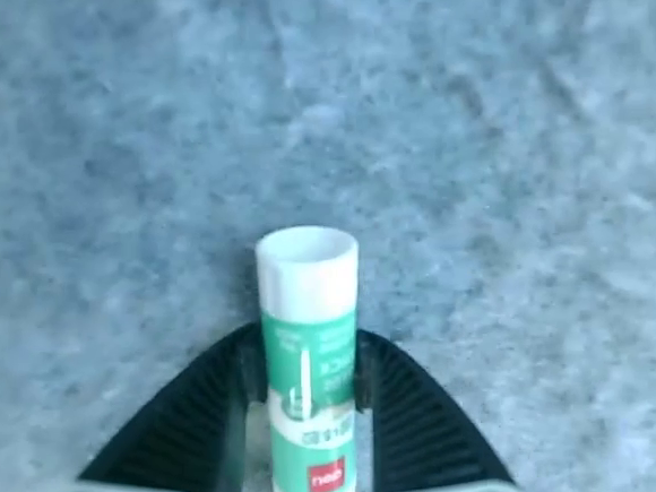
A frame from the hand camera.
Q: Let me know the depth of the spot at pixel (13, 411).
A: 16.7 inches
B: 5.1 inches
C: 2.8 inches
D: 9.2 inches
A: B
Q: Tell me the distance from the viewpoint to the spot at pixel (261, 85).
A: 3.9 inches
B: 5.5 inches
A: A
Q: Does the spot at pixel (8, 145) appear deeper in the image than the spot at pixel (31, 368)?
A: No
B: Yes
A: A
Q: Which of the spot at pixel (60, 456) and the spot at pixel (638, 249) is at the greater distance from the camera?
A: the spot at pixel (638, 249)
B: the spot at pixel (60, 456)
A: B
